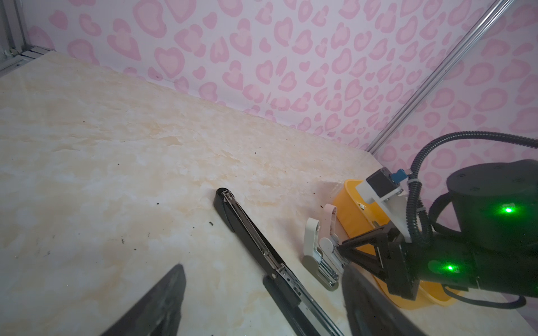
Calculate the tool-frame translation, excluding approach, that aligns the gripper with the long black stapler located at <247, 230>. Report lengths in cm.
1.8 cm to the left, then 10.9 cm down.

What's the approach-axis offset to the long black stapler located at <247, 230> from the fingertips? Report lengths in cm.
About 14.4 cm.

